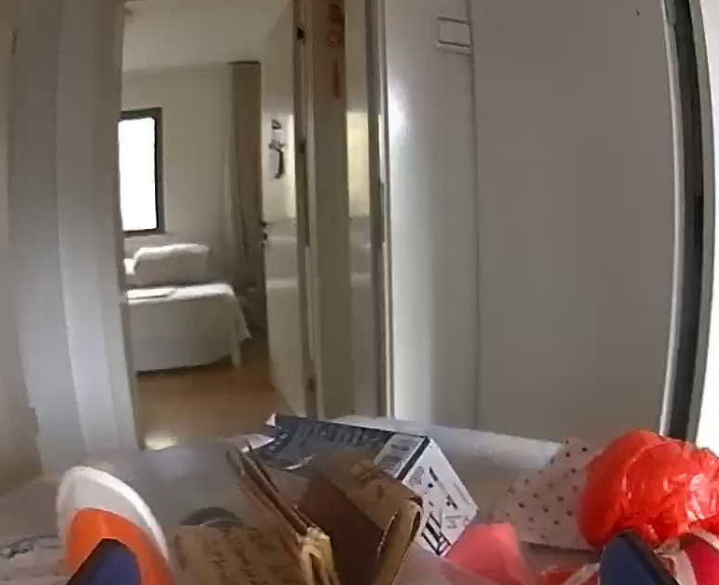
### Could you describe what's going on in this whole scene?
A gripper is facing a jumble of items, including a printed carton, brown paper or cardboard pieces and a crumpled plastic bag. Behind them, an open door leads into a bright bedroom with a bed and a window. Pale panels fill the right side of the background.

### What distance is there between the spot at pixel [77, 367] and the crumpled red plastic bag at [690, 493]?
234.8cm

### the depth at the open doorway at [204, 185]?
514.0cm

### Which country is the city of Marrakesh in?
Morocco

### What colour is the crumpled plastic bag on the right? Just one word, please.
Red

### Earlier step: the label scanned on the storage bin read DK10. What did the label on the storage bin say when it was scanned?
It read DK10.

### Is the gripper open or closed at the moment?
The gripper is open, with its two fingertips well apart.

